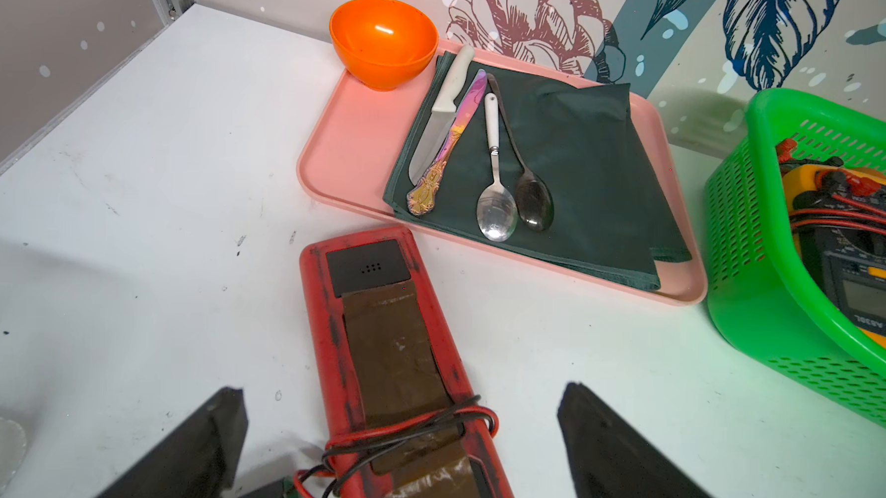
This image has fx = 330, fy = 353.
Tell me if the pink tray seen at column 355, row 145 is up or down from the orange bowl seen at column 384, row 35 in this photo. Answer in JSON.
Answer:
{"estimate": "down"}
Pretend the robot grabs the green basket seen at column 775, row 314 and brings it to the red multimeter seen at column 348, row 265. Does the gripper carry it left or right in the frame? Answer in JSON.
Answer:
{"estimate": "left"}
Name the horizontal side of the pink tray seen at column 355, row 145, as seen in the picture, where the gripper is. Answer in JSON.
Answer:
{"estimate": "right"}
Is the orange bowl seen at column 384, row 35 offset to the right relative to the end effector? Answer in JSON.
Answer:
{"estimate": false}
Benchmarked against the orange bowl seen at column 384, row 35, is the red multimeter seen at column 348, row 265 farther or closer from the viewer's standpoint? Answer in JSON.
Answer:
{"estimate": "closer"}
